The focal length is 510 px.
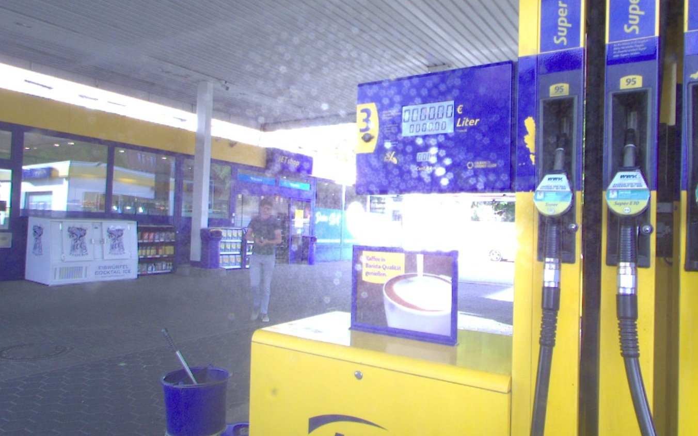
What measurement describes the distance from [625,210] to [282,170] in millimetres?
15065

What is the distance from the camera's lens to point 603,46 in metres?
1.32

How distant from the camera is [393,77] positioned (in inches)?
55.8

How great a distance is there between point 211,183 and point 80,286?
403cm

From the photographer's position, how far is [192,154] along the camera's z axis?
13045mm

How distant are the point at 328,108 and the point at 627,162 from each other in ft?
46.1

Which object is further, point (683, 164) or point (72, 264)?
point (72, 264)

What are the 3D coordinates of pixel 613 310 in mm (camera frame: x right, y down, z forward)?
(3812, 1287, 7353)

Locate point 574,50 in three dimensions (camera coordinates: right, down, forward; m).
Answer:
(0.51, -0.37, 1.15)

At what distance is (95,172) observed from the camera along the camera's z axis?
16.2 meters

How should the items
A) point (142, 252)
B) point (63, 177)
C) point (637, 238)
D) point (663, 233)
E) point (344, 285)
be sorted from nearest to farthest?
point (663, 233)
point (637, 238)
point (142, 252)
point (344, 285)
point (63, 177)

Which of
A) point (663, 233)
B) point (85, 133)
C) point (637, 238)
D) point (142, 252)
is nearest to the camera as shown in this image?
point (663, 233)

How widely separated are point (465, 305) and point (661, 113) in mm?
9270

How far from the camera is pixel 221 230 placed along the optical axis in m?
12.4

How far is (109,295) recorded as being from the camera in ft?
29.4

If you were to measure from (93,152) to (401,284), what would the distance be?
8.73m

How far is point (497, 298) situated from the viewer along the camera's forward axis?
11.2m

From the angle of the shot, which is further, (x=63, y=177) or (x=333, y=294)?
(x=63, y=177)

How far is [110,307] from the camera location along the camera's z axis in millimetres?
8030

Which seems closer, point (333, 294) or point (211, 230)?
point (333, 294)

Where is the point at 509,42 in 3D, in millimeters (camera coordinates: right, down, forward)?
(374, -393, 1175)

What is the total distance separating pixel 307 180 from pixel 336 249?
113 inches

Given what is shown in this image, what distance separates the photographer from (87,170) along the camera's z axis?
52.4 ft
